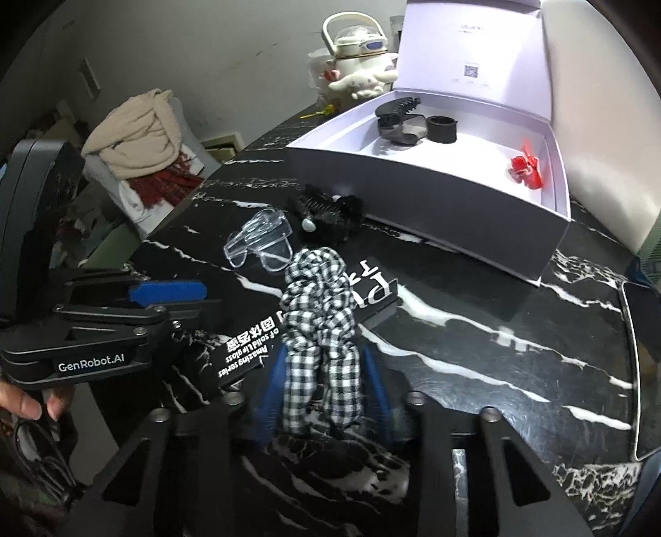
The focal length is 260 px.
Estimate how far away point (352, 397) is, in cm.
10.1
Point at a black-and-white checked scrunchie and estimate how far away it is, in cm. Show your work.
Pixel: (317, 300)
Endpoints: (283, 340), (351, 340)
Size in the image = 351 - 283 = 68 px
True size ≈ 3.2 cm
Depth = focal length · true size / size in the image = 260 · 3.2 / 68 = 12.2 cm
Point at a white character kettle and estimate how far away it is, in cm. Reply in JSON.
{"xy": [361, 66], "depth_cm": 25.7}
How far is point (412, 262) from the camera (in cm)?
16.7
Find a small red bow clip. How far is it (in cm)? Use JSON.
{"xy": [524, 166], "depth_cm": 17.8}
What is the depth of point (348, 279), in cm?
13.6
